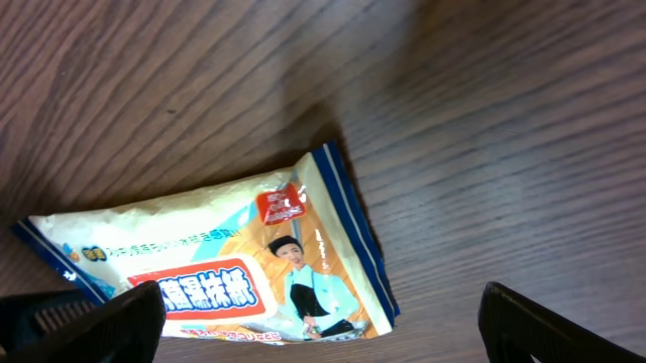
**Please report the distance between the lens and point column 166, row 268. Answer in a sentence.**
From the viewpoint of this photo, point column 166, row 268 is 20.5 centimetres away.

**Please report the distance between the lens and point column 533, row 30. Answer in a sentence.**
From the viewpoint of this photo, point column 533, row 30 is 12.0 centimetres away.

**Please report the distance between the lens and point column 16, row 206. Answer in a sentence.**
From the viewpoint of this photo, point column 16, row 206 is 24.9 centimetres away.

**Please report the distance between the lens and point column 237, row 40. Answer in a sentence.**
From the viewpoint of this photo, point column 237, row 40 is 14.6 centimetres away.

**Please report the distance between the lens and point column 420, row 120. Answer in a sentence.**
From the viewpoint of this photo, point column 420, row 120 is 14.8 centimetres away.

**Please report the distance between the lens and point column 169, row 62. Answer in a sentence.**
From the viewpoint of this photo, point column 169, row 62 is 15.9 centimetres away.

